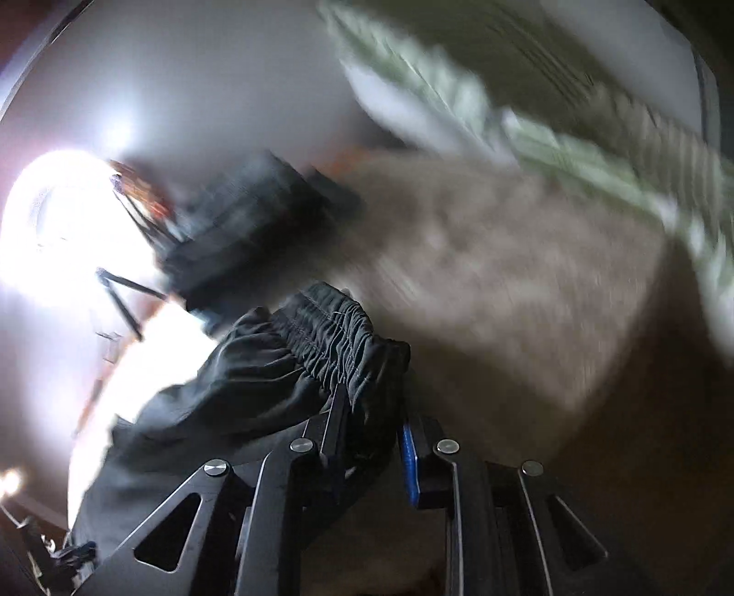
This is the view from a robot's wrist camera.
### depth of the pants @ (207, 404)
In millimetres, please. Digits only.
147

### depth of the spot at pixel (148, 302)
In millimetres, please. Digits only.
521

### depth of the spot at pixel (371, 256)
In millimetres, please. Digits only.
293

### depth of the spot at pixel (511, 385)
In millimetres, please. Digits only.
151

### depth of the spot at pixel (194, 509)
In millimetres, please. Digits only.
49

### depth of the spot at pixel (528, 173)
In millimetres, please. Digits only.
281

